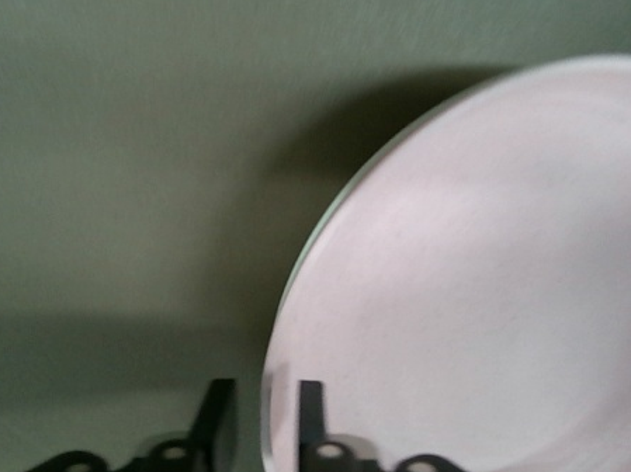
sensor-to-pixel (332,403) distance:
0.189 meters.
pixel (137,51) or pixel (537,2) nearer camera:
Pixel (137,51).
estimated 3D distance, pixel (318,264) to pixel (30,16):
0.106 meters.
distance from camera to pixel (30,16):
0.141 meters.
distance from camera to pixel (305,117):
0.167 meters.
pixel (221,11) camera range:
0.152 meters.
